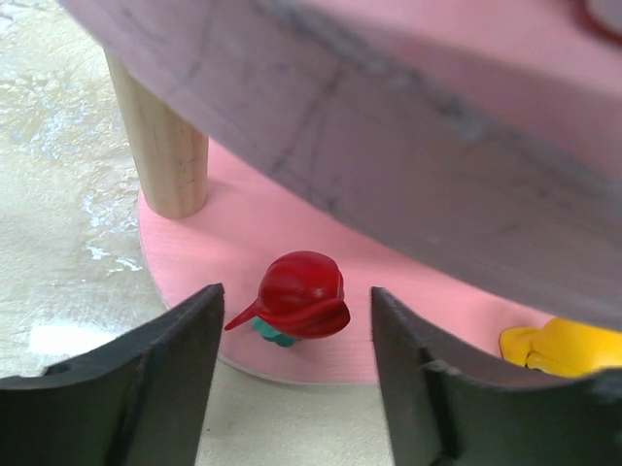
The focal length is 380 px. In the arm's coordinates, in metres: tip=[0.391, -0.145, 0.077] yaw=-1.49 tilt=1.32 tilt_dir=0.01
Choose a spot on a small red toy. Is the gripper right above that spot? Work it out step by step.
Small red toy: pixel (298, 301)
Going straight down, the gripper lands at: (296, 298)
Error right in the picture ≈ -0.001 m
Error up in the picture ≈ -0.006 m
Picture right, in the arm's axes = (cos(yaw), sin(yaw)) = (cos(-1.49), sin(-1.49)) = (0.081, -0.997)
Picture up, in the arm's axes = (-sin(yaw), cos(yaw)) = (0.997, 0.081)
Move = error right * picture right + error up * picture up = -0.001 * (0.081, -0.997) + (-0.006) * (0.997, 0.081) = (-0.006, 0.001) m
Goal = tip + move = (0.391, -0.145) + (-0.006, 0.001) = (0.385, -0.144) m
Length of the move = sqrt((-0.006)^2 + 0.001^2) = 0.006 m
Lined up (within 0.02 m)? 0.006 < 0.02, so yes
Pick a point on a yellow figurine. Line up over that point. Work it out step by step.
Yellow figurine: pixel (567, 349)
Going straight down, the gripper lands at: (296, 298)
Error right in the picture ≈ 0.120 m
Error up in the picture ≈ -0.016 m
Picture right, in the arm's axes = (cos(yaw), sin(yaw)) = (cos(-1.49), sin(-1.49)) = (0.081, -0.997)
Picture up, in the arm's axes = (-sin(yaw), cos(yaw)) = (0.997, 0.081)
Move = error right * picture right + error up * picture up = 0.120 * (0.081, -0.997) + (-0.016) * (0.997, 0.081) = (-0.006, -0.121) m
Goal = tip + move = (0.391, -0.145) + (-0.006, -0.121) = (0.385, -0.266) m
Length of the move = sqrt((-0.006)^2 + (-0.121)^2) = 0.121 m
Lined up before the move (within 0.02 m)? 0.121 >= 0.02, so no
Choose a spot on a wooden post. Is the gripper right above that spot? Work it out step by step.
Wooden post: pixel (169, 149)
Going straight down, the gripper lands at: (296, 298)
Error right in the picture ≈ -0.052 m
Error up in the picture ≈ 0.041 m
Picture right, in the arm's axes = (cos(yaw), sin(yaw)) = (cos(-1.49), sin(-1.49)) = (0.081, -0.997)
Picture up, in the arm's axes = (-sin(yaw), cos(yaw)) = (0.997, 0.081)
Move = error right * picture right + error up * picture up = -0.052 * (0.081, -0.997) + 0.041 * (0.997, 0.081) = (0.037, 0.055) m
Goal = tip + move = (0.391, -0.145) + (0.037, 0.055) = (0.428, -0.090) m
Length of the move = sqrt(0.037^2 + 0.055^2) = 0.066 m
Lined up (within 0.02 m)? 0.066 >= 0.02, so no
